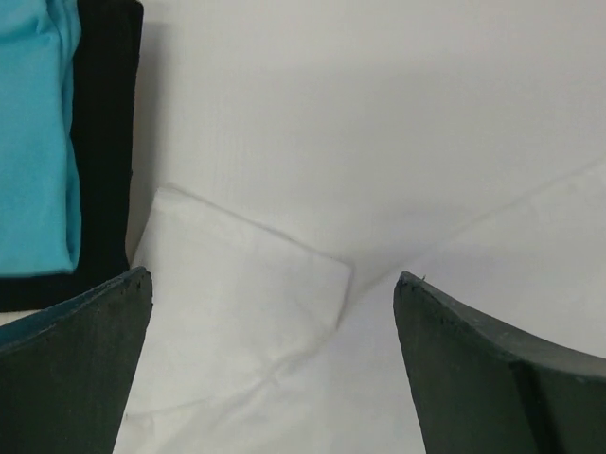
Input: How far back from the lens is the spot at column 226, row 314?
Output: 318 millimeters
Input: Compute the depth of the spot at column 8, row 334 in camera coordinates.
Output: 83 millimeters
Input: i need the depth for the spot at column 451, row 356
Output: 98 millimeters
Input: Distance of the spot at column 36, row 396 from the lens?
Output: 79 millimeters
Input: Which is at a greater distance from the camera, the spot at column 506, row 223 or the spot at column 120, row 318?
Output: the spot at column 506, row 223
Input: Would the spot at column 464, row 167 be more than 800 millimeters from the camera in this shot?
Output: no
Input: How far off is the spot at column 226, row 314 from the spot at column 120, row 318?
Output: 204 millimeters
